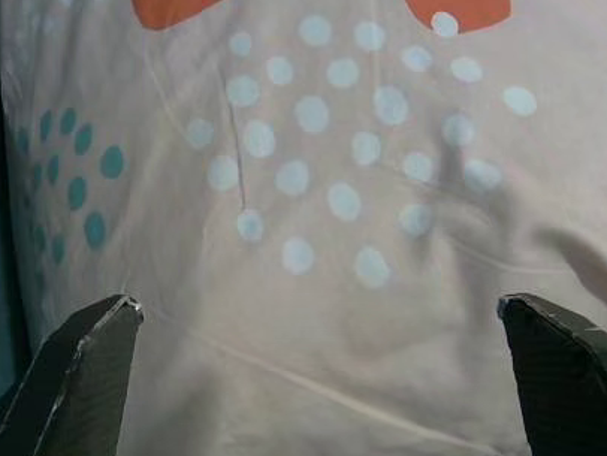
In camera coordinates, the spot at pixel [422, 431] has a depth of 234 mm.
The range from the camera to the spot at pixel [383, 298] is 225 mm.
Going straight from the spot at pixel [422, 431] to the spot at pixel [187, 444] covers 90 mm.
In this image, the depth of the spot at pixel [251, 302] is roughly 226 mm.
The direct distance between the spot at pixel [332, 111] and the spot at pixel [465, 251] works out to 75 mm.
